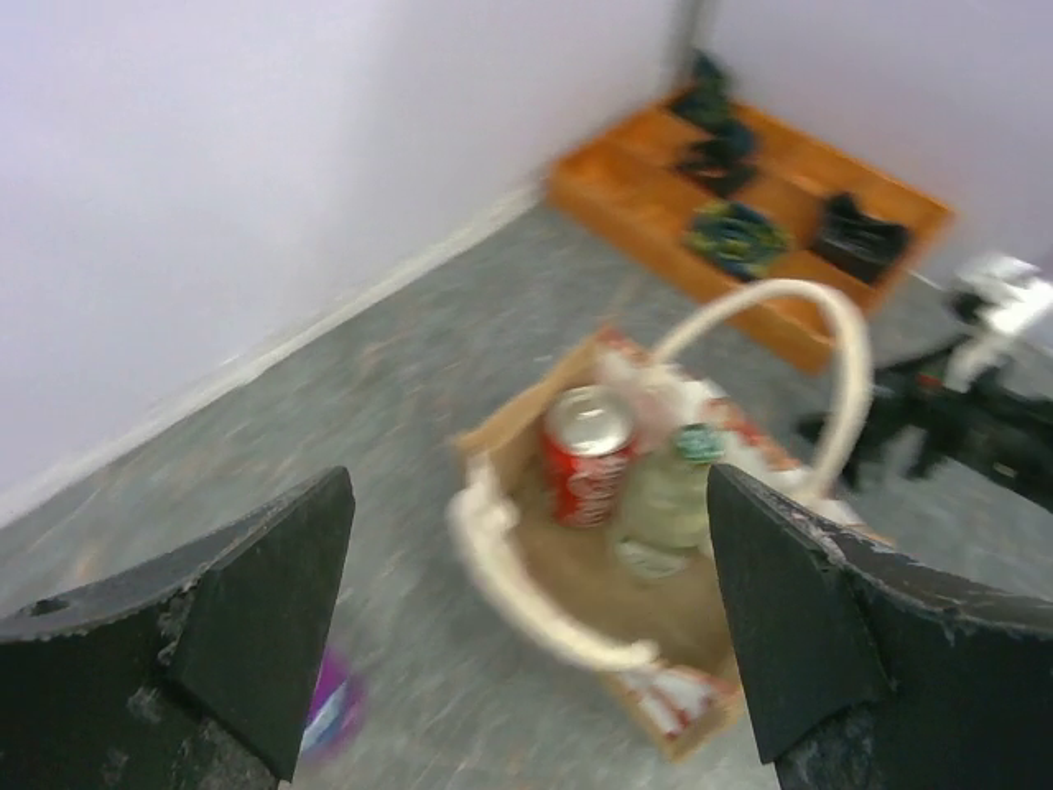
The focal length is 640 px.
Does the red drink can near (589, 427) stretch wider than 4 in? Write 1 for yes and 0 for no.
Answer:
0
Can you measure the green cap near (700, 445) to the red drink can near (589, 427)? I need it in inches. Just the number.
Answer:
3.5
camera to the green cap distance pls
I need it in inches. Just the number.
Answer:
14.0
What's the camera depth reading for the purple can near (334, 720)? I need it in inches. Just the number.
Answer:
14.8
